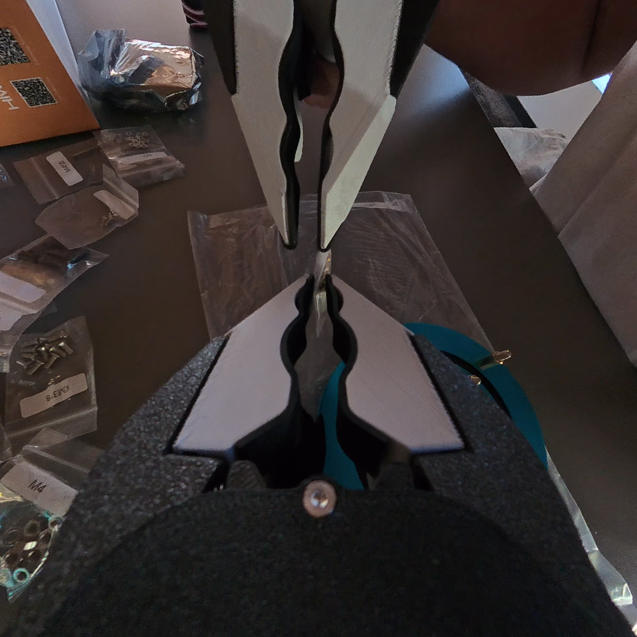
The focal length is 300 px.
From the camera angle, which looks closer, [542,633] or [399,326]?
[542,633]

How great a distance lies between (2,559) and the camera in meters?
0.131

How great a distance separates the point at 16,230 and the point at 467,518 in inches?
10.52

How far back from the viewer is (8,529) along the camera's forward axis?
0.134 meters

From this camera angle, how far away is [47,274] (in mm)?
172

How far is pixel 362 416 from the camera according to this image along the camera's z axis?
0.234 feet

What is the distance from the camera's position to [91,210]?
19.6 centimetres

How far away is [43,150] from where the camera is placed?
0.692 feet

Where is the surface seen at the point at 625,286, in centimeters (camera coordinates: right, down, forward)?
(21.8, -2.3, 20.7)

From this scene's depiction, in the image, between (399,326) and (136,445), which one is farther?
(399,326)

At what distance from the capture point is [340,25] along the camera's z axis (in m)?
0.105

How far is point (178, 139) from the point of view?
232 mm

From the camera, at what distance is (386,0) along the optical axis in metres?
0.101

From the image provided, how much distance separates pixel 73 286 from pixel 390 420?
0.657 feet

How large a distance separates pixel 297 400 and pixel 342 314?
0.038 metres

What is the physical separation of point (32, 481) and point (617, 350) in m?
0.359

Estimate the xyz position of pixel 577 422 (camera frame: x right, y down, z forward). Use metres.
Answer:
(0.167, 0.066, 0.193)

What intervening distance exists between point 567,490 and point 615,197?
196 millimetres

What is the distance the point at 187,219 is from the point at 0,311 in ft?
0.361

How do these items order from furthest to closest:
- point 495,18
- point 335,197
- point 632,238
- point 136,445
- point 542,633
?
point 495,18
point 632,238
point 335,197
point 136,445
point 542,633

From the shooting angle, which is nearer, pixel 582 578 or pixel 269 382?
pixel 582 578

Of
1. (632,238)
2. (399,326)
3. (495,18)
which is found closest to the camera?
(399,326)

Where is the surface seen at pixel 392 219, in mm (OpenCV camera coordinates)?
(58, -78, 232)
